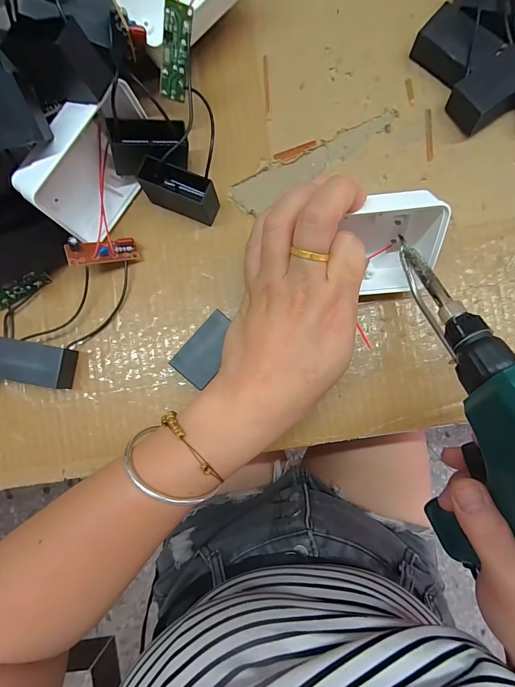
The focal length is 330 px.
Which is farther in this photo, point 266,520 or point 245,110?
point 266,520

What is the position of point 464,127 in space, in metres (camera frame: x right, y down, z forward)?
(0.141, -0.146, 0.238)

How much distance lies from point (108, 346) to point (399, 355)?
20.3cm

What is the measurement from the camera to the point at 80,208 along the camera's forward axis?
0.800 feet

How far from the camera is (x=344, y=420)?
0.220 m

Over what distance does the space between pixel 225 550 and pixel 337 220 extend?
335 millimetres

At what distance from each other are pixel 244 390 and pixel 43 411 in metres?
0.157

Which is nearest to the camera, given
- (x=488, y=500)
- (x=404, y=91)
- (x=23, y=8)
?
(x=488, y=500)

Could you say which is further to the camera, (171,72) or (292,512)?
(292,512)

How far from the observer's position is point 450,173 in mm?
240

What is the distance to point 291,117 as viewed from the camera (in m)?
0.254

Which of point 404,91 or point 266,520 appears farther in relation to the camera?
point 266,520

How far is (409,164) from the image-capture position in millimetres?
243

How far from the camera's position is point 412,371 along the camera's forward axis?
0.732 feet

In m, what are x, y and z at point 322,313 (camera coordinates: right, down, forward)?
(0.033, -0.014, 0.170)

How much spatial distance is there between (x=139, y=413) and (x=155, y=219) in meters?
0.139

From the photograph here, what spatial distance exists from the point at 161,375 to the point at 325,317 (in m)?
0.124

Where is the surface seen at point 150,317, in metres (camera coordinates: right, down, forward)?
(-0.075, -0.017, 0.239)

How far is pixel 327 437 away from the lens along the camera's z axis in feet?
0.719

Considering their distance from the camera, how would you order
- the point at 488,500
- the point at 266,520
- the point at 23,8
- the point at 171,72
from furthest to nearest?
the point at 266,520, the point at 171,72, the point at 23,8, the point at 488,500

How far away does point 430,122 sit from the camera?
0.245 meters

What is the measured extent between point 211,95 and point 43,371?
0.229 m

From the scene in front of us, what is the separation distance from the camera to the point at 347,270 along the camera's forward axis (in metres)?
0.171
